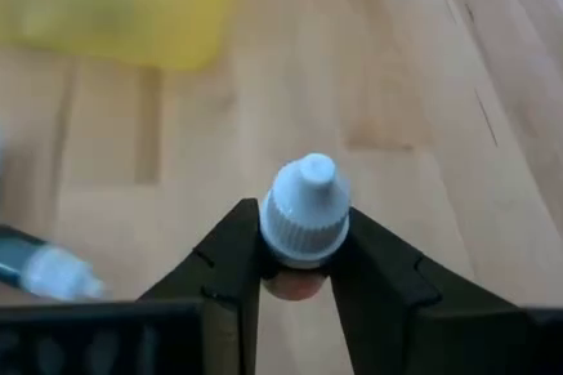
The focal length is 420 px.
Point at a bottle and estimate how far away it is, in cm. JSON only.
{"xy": [18, 259], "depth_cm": 14.6}
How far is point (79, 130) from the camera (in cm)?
19.3
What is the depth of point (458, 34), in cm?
24.4
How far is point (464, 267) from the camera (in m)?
0.175
